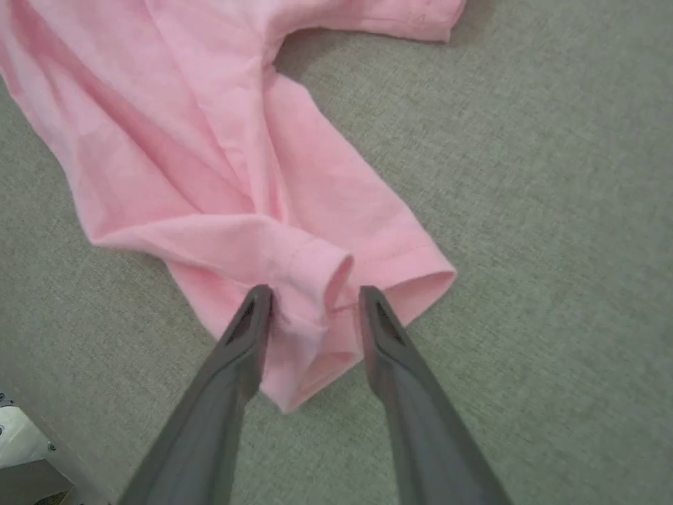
Input: Is the gap between the camera and pixel (x=522, y=473) smaller than 0.27 metres?
Output: yes
Input: Depth to pixel (x=154, y=45), please. Tell me briefly.
Output: Looks like 0.154 metres.
Input: Let me know the depth of pixel (x=75, y=190). Tell me briefly.
Output: About 0.136 metres from the camera.
Input: Tell me the distance from the viewpoint to pixel (x=57, y=150). Answer in a sentence.
Output: Its depth is about 0.144 metres.
Input: Along the viewing direction, how far away is pixel (x=646, y=117)? Tell me briefly.
Output: Approximately 0.146 metres.
Input: Say the depth of pixel (x=434, y=301). Answer in a sentence.
Output: That's 0.124 metres.
